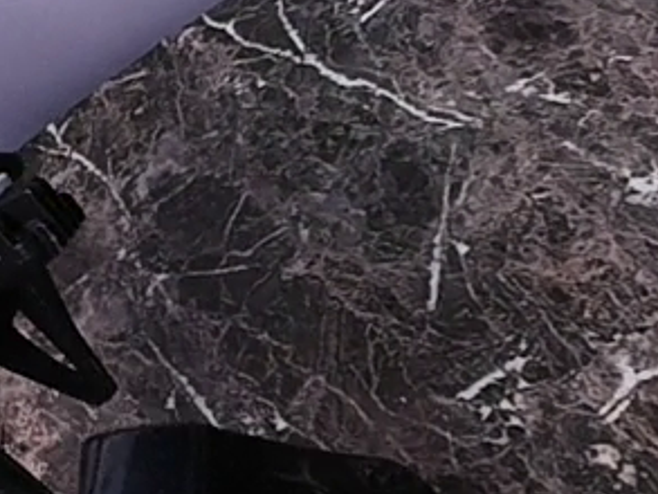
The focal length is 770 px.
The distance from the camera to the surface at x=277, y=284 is 45.4 centimeters.
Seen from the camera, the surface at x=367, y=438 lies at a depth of 38.3 centimeters.
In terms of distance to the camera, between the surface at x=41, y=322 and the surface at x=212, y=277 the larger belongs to the surface at x=212, y=277.
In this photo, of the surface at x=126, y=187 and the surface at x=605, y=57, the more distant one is the surface at x=126, y=187.
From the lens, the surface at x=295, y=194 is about 48.9 centimeters away.
